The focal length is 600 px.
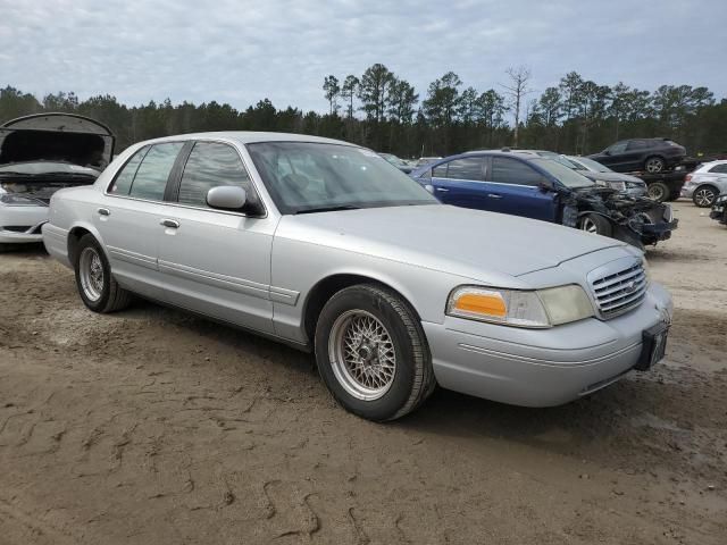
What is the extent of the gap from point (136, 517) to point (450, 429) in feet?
5.31

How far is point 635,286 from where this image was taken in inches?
132

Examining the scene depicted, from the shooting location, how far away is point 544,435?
322 cm

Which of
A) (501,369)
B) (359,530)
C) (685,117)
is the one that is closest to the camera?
(359,530)

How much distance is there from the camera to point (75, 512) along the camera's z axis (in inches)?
94.6

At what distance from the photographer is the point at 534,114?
7075 cm

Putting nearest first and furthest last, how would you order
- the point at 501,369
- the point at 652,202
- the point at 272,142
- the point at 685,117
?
the point at 501,369 → the point at 272,142 → the point at 652,202 → the point at 685,117

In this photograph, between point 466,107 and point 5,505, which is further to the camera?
point 466,107

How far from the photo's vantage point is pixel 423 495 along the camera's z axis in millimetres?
2598

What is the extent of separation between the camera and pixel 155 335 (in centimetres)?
480

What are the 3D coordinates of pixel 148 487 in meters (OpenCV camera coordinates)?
(-0.92, 0.92, 2.59)

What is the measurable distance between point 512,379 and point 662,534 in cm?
83

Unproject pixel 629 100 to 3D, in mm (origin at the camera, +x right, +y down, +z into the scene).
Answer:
(30053, -19416, 68250)

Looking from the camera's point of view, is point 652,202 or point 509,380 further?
point 652,202

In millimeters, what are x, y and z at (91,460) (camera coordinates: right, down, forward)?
(-1259, 870, 2799)

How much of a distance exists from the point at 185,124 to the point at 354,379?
71.4 metres

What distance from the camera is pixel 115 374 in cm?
393

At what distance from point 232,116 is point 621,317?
73.5 metres

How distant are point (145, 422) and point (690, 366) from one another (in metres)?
3.66

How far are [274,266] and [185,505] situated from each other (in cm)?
148

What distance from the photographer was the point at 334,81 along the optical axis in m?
77.4

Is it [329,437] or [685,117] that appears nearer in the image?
[329,437]

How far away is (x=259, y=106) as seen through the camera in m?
73.9
